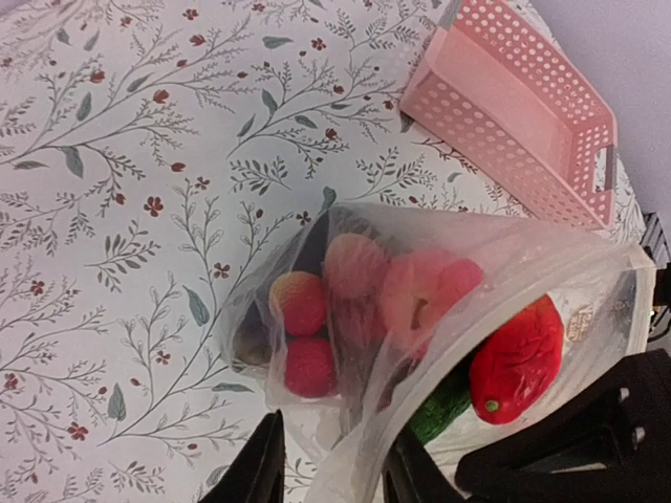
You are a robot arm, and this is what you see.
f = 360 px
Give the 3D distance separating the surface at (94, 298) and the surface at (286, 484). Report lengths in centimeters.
approximately 22.9 cm

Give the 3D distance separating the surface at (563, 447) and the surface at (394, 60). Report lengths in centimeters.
approximately 39.3 cm

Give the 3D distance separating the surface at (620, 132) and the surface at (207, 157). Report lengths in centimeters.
approximately 74.3 cm

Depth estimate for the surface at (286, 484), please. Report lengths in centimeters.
approximately 26.8 cm

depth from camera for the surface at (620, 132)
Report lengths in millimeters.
approximately 532 mm

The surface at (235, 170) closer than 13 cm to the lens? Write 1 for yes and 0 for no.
0

